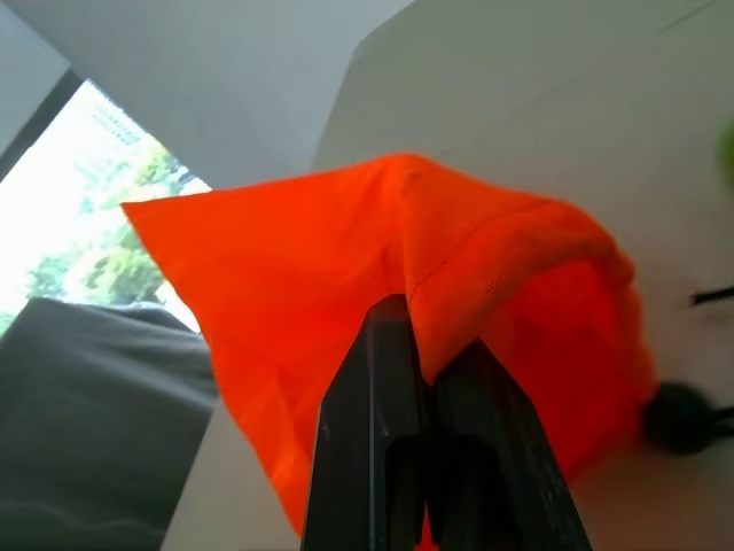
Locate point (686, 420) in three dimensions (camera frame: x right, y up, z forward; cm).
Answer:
(7.2, -3.2, 10.1)

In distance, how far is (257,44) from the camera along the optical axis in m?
0.822

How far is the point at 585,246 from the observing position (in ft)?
0.251

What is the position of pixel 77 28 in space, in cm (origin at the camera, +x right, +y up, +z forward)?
(-54.8, 47.5, 84.9)

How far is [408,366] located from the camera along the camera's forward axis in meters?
0.064

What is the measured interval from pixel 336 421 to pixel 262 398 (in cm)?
7.7

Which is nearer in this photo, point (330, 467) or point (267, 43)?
point (330, 467)

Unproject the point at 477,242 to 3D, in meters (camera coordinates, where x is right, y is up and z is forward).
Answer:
(0.018, 0.006, 0.072)

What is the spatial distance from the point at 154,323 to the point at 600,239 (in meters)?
0.835

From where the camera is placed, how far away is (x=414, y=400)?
6.2cm

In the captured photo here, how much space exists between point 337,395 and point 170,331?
0.801 metres

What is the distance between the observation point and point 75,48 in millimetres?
874

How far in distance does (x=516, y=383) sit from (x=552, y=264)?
2.1 cm

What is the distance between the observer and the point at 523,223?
0.239 feet

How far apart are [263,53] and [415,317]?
894 millimetres

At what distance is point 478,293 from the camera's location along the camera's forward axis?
0.217 ft

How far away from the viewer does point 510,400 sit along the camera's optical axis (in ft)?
0.204

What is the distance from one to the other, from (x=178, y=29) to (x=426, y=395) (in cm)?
96.1

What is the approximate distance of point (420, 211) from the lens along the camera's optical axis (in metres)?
0.086

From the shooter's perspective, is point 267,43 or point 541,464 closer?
point 541,464

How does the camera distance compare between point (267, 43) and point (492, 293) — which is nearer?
point (492, 293)
